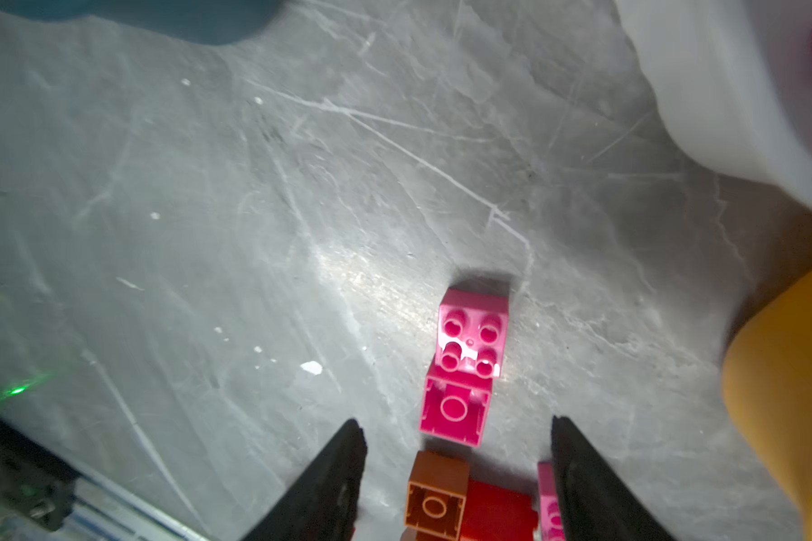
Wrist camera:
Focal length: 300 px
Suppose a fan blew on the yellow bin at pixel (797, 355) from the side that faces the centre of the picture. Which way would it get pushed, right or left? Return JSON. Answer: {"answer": "right"}
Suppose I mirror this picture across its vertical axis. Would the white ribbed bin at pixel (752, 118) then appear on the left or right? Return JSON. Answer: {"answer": "left"}
